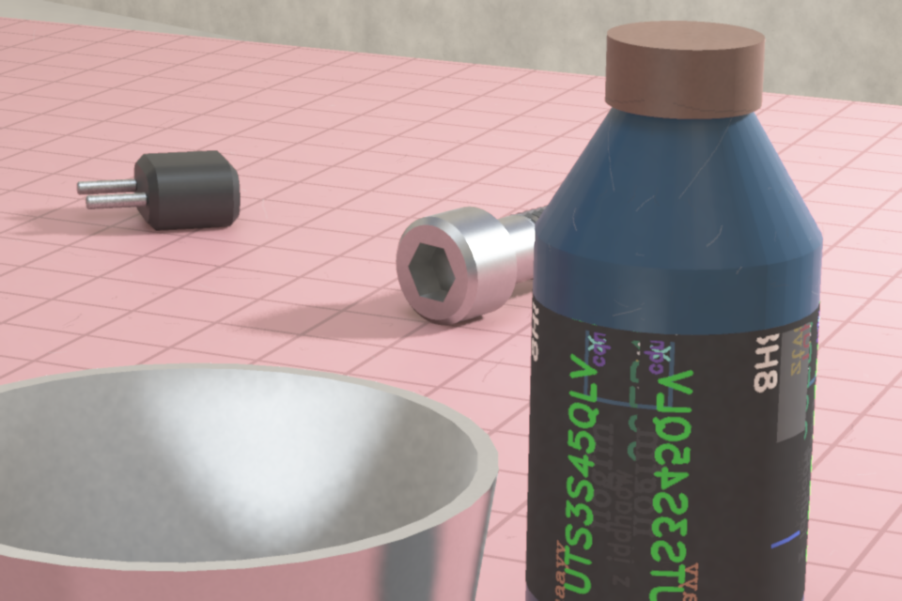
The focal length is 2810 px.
| measured depth of the bolt seen at <464, 262> (cm) | 77.3 |
| nearest pick (the charger seen at <174, 191>, the bottle seen at <674, 339>) | bottle |
| line length the charger seen at <174, 191> to the bottle seen at <674, 339> (cm) | 37.7 |
| camera-to-point <779, 209> distance (cm) | 52.7 |
| 3D distance between the bolt seen at <464, 262> and point <456, 439> (cm) | 35.5 |
| true distance point <690, 272> to point <327, 423> (cm) | 10.1 |
| point <562, 108> vs point <273, 586> nearer | point <273, 586> |
